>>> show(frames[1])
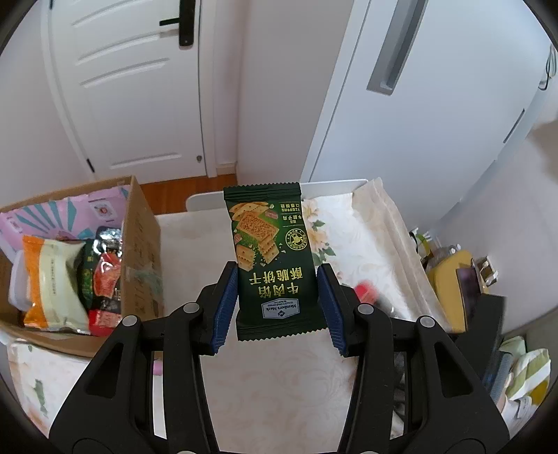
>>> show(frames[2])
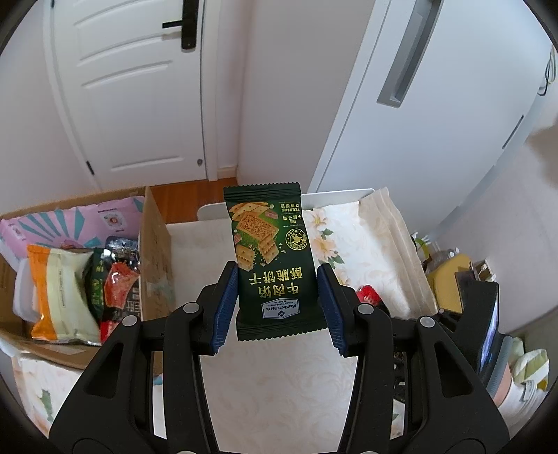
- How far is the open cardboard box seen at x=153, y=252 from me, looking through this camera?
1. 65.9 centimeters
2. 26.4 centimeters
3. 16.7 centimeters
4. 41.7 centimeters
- 3.
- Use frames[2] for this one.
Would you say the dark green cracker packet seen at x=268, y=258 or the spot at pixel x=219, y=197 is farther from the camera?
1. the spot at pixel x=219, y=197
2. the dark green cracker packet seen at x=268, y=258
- 1.
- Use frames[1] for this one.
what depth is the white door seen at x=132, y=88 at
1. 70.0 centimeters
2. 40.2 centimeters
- 1.
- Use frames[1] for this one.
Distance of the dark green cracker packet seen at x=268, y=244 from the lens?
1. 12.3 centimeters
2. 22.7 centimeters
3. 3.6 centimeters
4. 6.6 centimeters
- 1.
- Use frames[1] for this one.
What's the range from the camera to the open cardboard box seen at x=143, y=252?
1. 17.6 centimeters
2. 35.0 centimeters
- 1.
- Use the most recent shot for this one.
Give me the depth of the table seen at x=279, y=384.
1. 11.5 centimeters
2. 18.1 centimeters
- 2.
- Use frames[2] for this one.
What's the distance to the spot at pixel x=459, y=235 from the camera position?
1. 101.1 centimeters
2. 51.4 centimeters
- 1.
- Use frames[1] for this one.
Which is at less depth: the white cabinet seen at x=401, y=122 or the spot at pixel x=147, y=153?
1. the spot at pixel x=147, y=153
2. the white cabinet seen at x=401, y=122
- 2.
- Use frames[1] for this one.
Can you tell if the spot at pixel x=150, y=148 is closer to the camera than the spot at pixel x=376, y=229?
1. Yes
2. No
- 2.
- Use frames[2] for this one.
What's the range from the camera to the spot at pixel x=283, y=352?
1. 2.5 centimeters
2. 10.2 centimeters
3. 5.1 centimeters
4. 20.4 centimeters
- 4.
